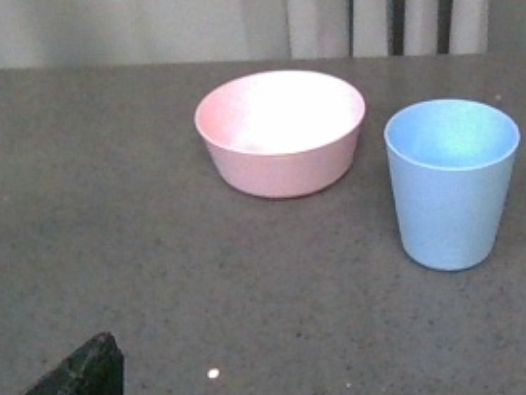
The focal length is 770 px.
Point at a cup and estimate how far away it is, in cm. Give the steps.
Location: (452, 150)
Edge pixels: (452, 100), (452, 269)
Apparent size = 269 - 100 = 169 px
Physical size ≈ 10.2 cm
Depth = focal length * physical size / apparent size = 770 * 10.2 / 169 = 46.5 cm
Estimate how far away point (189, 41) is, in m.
0.71
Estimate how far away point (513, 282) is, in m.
0.45
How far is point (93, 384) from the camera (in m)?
0.09
